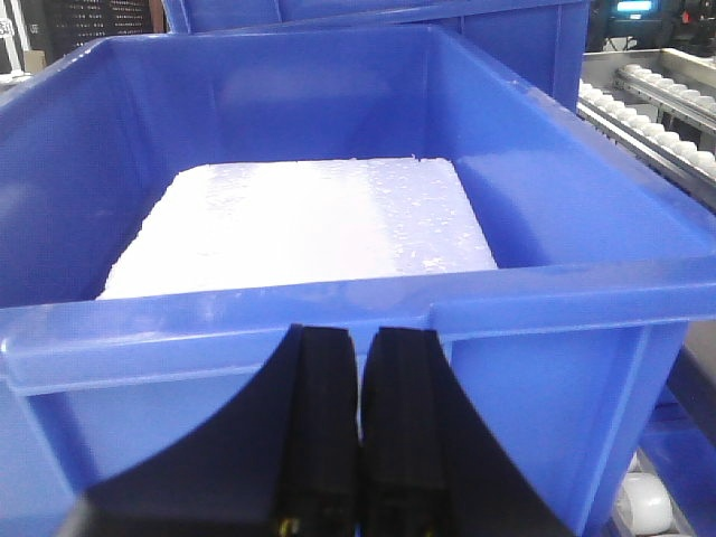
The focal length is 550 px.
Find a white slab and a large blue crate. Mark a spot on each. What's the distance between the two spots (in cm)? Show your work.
White slab: at (301, 224), depth ≈ 40.7 cm
Large blue crate: at (559, 336), depth ≈ 20.2 cm
Offset in the image plane ≈ 12.0 cm
Depth offset = 40.7 − 20.2 = 20.5 cm
Distance = √(offset in the image plane² + depth offset²) = √(12.0² + 20.5²) = 23.8 cm
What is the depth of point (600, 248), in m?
0.265
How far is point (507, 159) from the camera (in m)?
0.380
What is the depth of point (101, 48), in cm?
52.2
